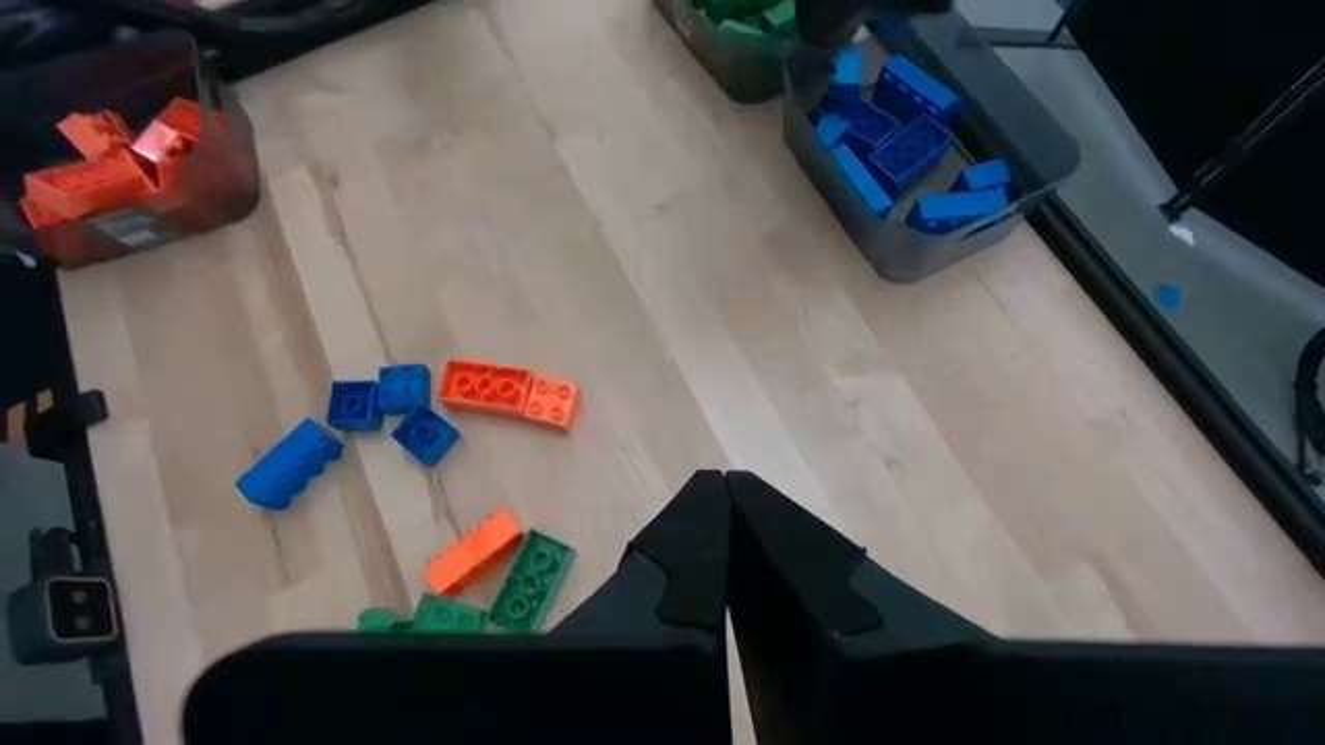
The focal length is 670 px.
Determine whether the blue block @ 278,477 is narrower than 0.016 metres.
No.
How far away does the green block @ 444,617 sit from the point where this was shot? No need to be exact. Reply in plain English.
In this image, the depth of the green block @ 444,617 is roughly 0.43 metres.
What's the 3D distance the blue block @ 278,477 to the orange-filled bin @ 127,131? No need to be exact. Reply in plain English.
The estimated distance from the orange-filled bin @ 127,131 to the blue block @ 278,477 is 0.35 metres.
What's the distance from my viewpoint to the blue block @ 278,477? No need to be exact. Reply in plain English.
The camera depth at the blue block @ 278,477 is 0.45 metres.
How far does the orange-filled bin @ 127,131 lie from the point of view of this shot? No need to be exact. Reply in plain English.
The camera depth at the orange-filled bin @ 127,131 is 0.56 metres.
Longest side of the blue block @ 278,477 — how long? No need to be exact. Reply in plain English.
The actual length of the blue block @ 278,477 is close to 0.06 metres.
